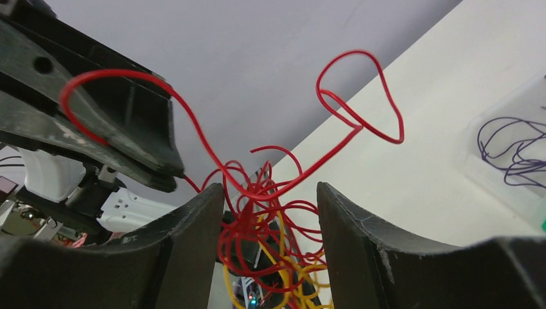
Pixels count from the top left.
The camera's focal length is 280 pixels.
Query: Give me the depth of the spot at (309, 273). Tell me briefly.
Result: About 45.4 cm from the camera.
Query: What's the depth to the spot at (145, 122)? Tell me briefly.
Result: Somewhere near 15.1 cm.
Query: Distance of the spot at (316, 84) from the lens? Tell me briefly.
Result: 70.0 cm from the camera.
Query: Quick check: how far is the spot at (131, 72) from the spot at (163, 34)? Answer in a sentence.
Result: That's roughly 48.4 cm.
